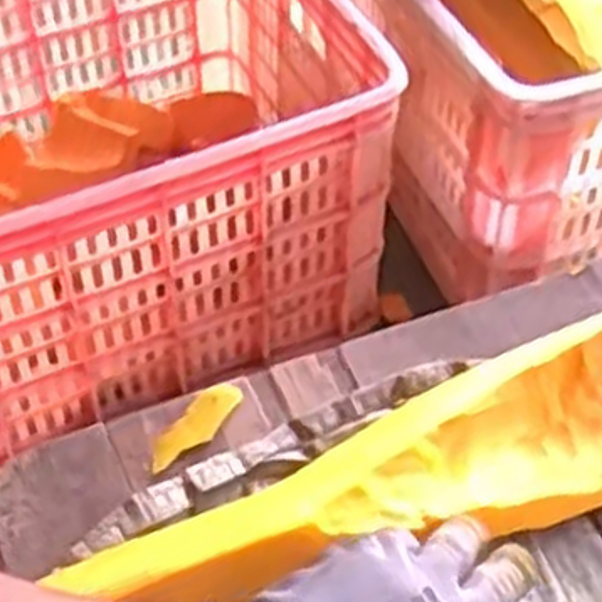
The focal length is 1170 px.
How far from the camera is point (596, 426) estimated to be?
571mm

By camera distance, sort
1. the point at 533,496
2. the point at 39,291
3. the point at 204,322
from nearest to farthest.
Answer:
1. the point at 533,496
2. the point at 39,291
3. the point at 204,322

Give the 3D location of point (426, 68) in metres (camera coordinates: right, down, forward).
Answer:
(0.107, -0.198, 1.012)

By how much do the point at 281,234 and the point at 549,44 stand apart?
0.251 metres

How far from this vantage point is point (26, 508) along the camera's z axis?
55.8 centimetres

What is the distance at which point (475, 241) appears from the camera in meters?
1.013

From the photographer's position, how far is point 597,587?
1.724ft

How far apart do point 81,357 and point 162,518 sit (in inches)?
15.81

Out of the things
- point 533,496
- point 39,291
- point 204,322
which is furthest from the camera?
point 204,322

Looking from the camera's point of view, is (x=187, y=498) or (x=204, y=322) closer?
(x=187, y=498)

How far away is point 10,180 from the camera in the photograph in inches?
44.34

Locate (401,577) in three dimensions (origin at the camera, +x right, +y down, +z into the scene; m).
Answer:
(0.038, 0.104, 0.438)

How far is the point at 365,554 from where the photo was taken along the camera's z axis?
0.447 m

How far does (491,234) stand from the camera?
987 mm

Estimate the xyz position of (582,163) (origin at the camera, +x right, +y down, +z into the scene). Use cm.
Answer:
(22.5, -10.9, 94.8)

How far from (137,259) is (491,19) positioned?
34.8cm

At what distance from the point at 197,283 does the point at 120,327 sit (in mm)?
70

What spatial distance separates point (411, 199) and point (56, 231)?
465 mm

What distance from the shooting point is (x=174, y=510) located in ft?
1.788

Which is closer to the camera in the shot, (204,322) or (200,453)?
(200,453)

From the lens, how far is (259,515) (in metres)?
0.519

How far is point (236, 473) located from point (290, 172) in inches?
14.60
